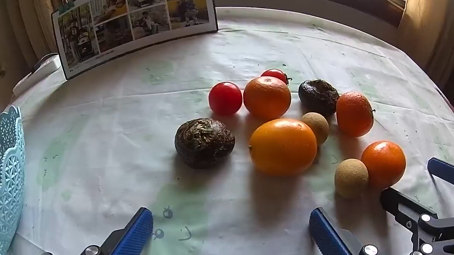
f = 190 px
If this photo were flipped vertically, top to bottom, would the dark wrinkled fruit near (202, 142) be on the left or right side of the orange near (283, 146)? Answer: left
After turning the image a quarter turn clockwise, would the orange near (283, 146) sit below or above the dark wrinkled fruit near (202, 142)? Answer: below
